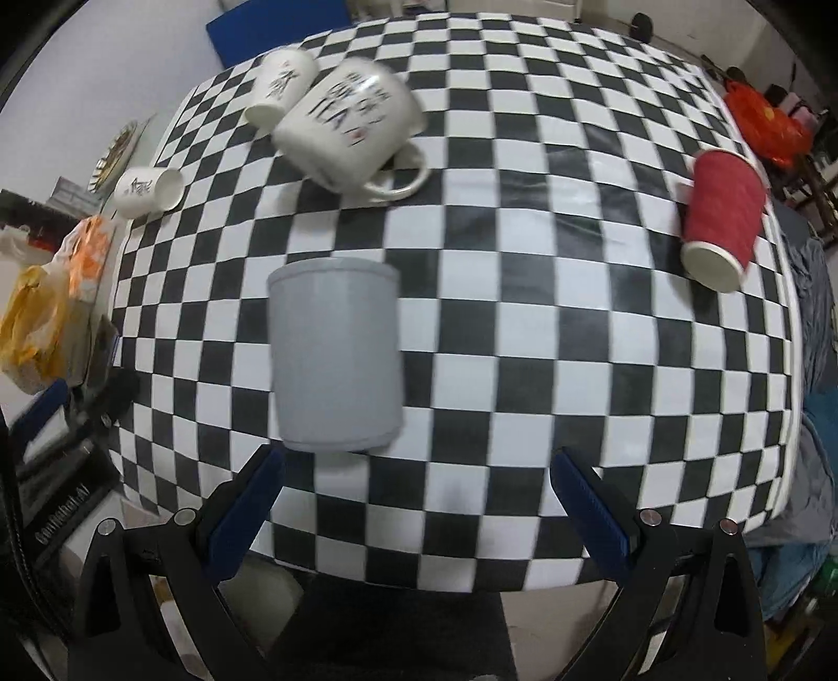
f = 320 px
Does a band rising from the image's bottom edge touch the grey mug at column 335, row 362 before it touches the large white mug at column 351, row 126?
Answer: yes
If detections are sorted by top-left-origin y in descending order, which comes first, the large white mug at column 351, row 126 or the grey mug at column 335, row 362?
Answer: the grey mug
